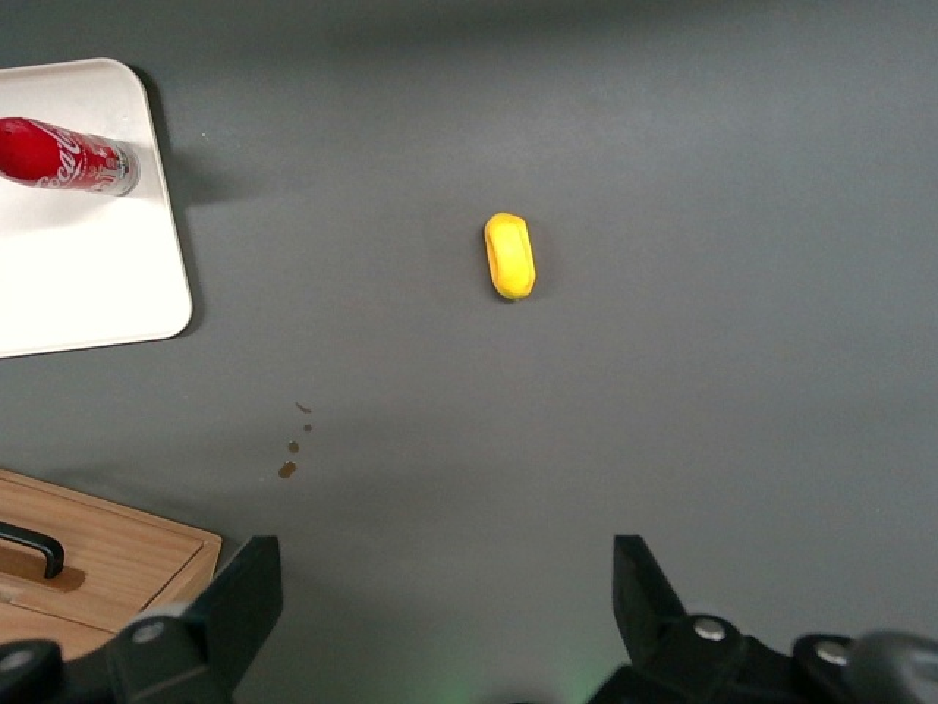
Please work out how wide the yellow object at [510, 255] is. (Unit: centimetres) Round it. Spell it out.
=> Four centimetres
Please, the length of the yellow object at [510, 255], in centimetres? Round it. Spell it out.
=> Eight centimetres
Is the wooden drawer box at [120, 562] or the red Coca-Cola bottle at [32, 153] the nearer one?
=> The red Coca-Cola bottle
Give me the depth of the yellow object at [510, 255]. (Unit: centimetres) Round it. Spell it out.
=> Fifty-two centimetres
